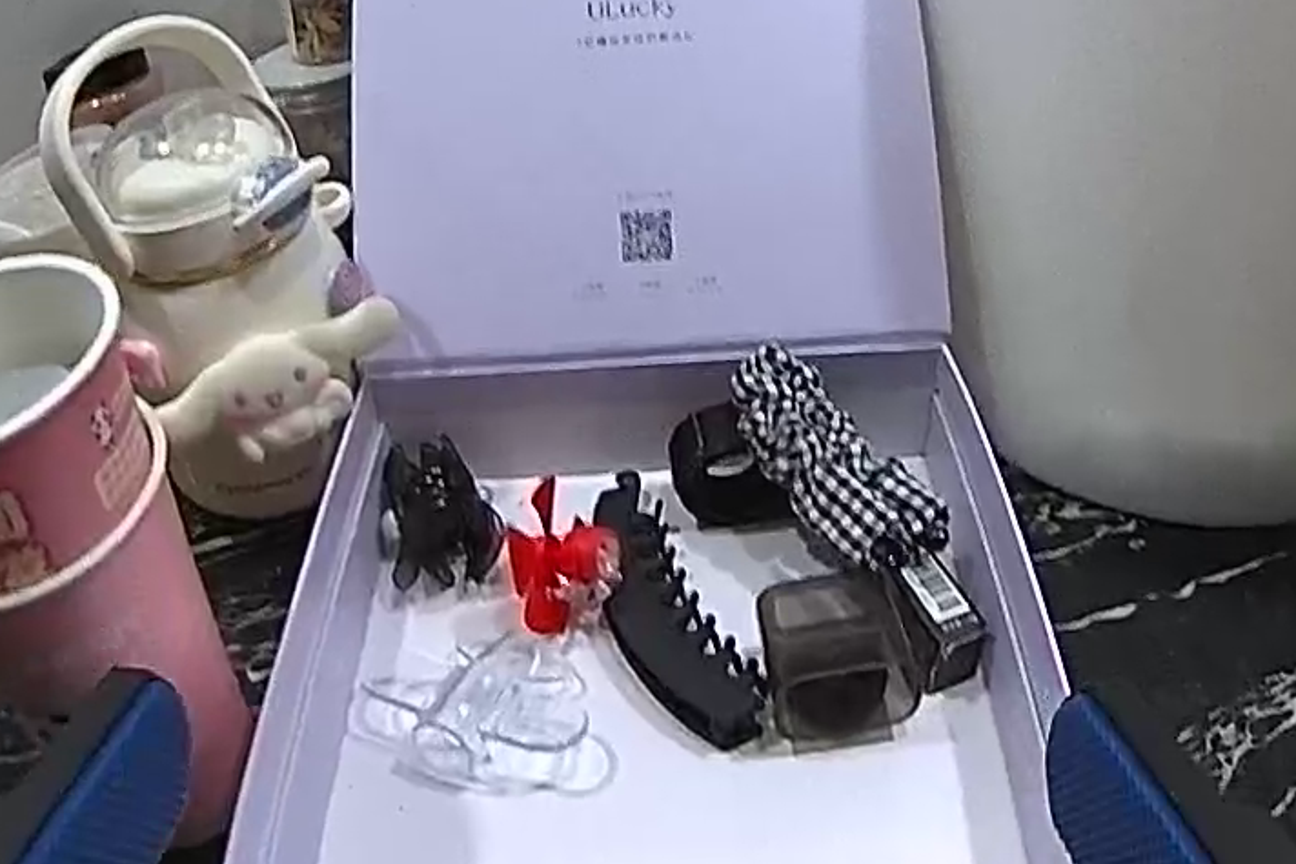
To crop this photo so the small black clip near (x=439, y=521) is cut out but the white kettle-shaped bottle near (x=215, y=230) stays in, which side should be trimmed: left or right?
right
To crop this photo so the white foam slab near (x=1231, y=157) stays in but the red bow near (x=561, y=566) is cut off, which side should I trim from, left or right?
left
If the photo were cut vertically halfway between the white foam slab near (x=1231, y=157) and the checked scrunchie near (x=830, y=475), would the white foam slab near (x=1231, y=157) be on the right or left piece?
right
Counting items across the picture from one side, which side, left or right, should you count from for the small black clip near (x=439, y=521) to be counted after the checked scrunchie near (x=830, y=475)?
right
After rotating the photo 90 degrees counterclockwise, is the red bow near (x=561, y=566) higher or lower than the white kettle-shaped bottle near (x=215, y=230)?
higher
